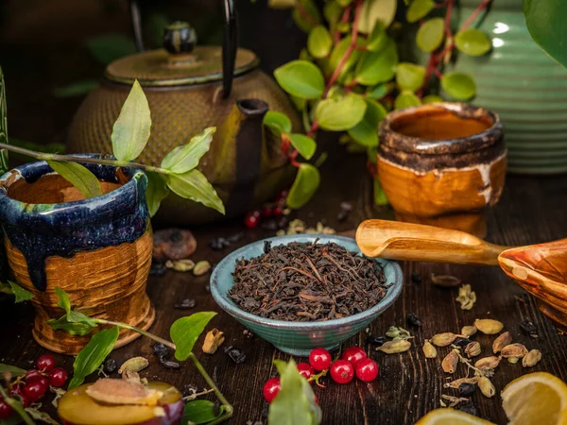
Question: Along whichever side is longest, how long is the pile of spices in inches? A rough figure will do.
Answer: Around 3 inches

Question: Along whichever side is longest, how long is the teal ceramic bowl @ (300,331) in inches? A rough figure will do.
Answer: Around 3 inches

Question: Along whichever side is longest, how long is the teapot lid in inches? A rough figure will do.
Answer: Around 4 inches

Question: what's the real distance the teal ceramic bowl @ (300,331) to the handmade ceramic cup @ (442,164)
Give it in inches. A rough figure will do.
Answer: Around 6 inches

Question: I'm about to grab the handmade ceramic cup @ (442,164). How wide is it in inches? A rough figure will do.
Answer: Around 3 inches

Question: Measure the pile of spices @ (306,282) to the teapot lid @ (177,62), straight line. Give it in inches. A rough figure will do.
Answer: Around 7 inches

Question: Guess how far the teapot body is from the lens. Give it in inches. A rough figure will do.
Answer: Around 24 inches

